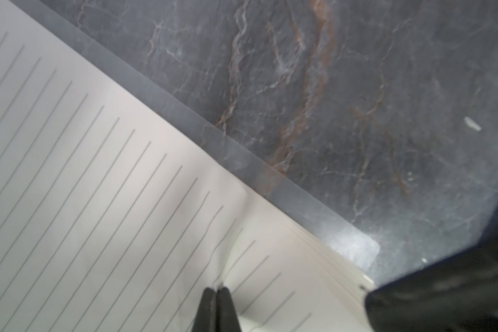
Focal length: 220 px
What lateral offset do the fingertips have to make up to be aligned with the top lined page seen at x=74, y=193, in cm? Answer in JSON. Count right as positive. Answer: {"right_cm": -6.3}
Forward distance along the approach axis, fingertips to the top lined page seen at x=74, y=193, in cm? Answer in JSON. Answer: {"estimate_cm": 2.0}
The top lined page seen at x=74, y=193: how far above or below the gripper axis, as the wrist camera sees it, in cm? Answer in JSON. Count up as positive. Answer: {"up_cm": 3.5}
